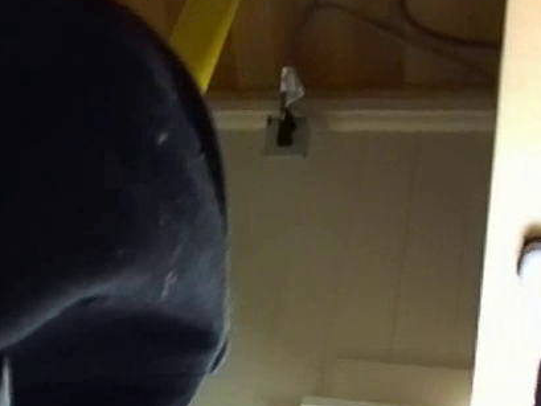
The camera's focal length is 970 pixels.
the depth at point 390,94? Roughly 185.8 cm
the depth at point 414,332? Roughly 170.2 cm
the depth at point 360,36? Roughly 178.8 cm
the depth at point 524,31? Roughly 84.4 cm
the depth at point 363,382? Roughly 164.2 cm
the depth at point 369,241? Roughly 182.0 cm
